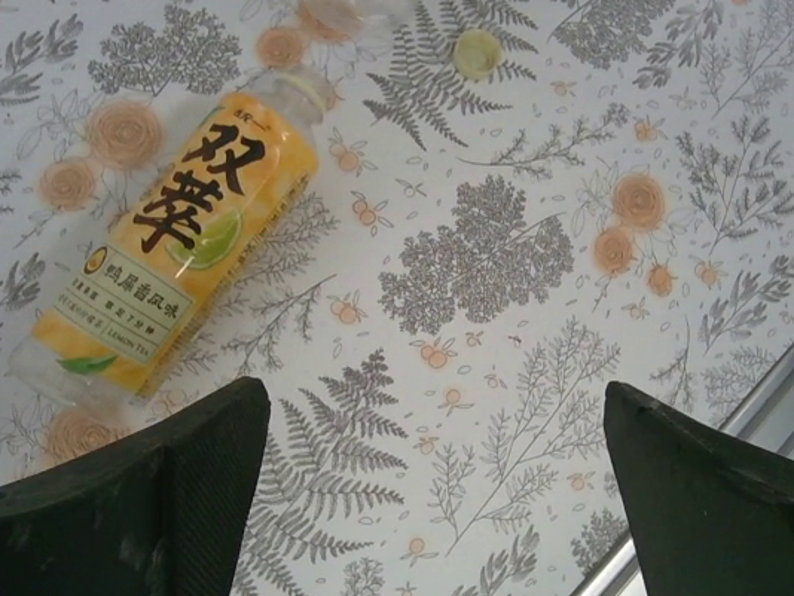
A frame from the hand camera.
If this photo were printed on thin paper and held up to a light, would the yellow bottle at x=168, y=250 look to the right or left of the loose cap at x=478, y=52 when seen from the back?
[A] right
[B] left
[A] right
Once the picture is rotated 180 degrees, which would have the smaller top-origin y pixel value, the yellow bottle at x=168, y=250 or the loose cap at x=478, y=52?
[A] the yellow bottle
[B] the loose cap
[A] the yellow bottle
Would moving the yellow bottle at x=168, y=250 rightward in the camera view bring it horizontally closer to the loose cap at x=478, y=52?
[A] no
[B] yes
[B] yes
